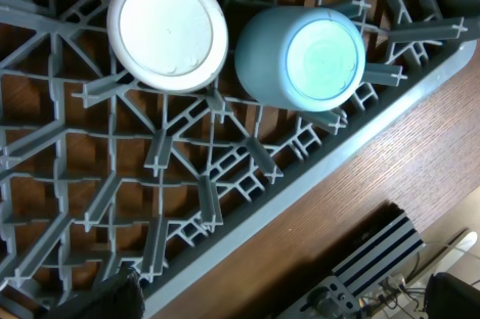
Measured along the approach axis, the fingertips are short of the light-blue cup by 4.8 inches.
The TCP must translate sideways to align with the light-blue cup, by 0.3 inches right.
